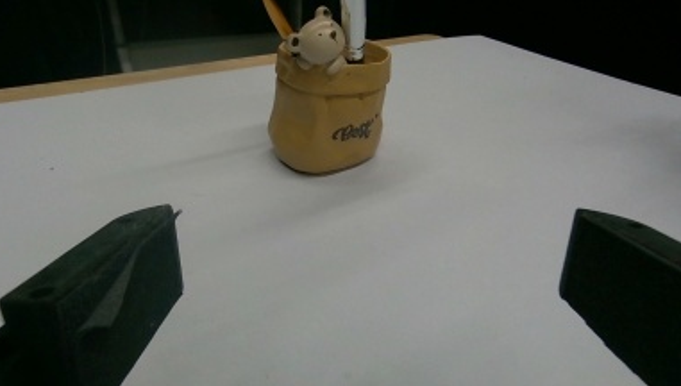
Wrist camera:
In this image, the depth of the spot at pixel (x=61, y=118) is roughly 315 mm.
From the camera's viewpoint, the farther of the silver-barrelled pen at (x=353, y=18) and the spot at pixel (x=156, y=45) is the spot at pixel (x=156, y=45).
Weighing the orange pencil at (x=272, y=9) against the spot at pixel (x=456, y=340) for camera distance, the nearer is the spot at pixel (x=456, y=340).
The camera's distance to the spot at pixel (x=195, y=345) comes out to 161 mm.
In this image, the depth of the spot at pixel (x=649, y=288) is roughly 71 mm.
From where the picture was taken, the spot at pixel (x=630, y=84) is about 506 mm away.
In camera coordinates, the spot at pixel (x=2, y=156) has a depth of 264 mm.
